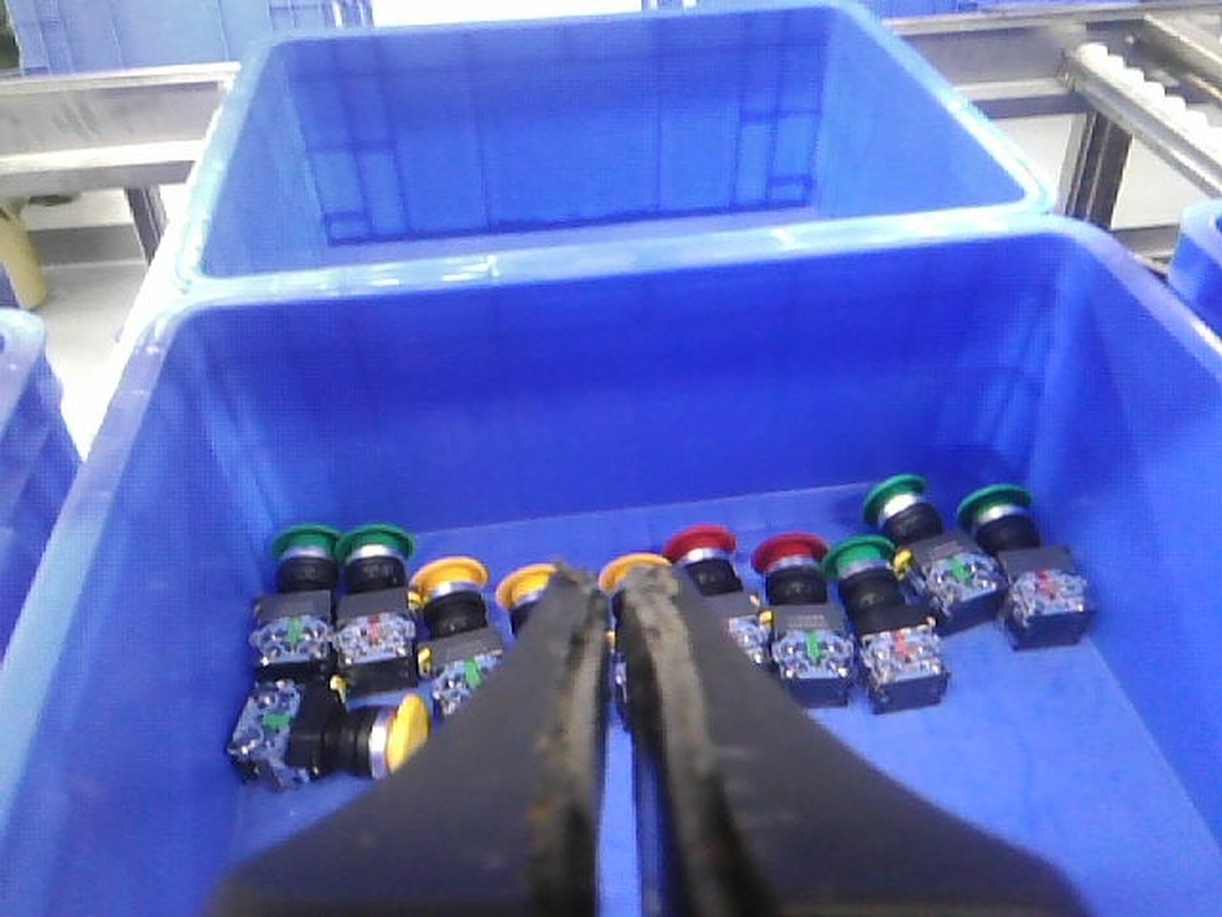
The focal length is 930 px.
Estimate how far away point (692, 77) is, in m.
0.700
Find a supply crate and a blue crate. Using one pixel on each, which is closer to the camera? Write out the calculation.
Supply crate: at (41, 459), depth ≈ 38.0 cm
Blue crate: at (464, 142), depth ≈ 70.9 cm
Compare the depths: 38.0 < 70.9
Closer to the camera: supply crate
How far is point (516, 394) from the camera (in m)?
0.455
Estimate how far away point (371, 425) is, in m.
0.455
